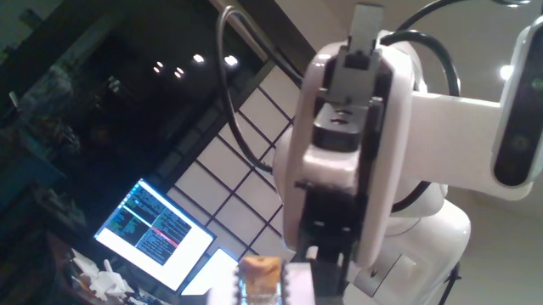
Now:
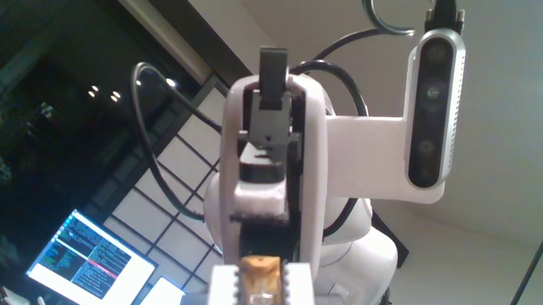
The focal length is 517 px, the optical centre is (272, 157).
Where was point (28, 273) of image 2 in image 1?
[95, 236]
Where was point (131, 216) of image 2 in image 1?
[192, 188]
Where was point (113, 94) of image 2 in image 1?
[177, 70]
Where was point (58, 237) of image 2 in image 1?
[124, 204]
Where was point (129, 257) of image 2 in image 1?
[189, 227]
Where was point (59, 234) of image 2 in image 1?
[125, 201]
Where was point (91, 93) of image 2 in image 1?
[156, 69]
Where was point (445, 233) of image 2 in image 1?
[509, 222]
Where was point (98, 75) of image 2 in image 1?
[164, 51]
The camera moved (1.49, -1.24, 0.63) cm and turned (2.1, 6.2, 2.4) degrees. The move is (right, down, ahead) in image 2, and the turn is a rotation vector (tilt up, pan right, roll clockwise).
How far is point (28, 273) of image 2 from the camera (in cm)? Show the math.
In image 1: (95, 236)
Lens distortion: small
Without the rotation = (95, 236) rotated by (-2.1, -6.2, -2.4) degrees = (33, 268)
Disparity in x = 33 - 28 = 5 px, too small to triangulate
Depth by eye ~ 201.2 cm
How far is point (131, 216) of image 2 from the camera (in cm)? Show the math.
In image 1: (192, 188)
Lens distortion: small
Without the rotation = (192, 188) rotated by (-2.1, -6.2, -2.4) degrees = (135, 213)
Disparity in x = 135 - 131 = 4 px, too small to triangulate
Depth by eye ~ 250.0 cm
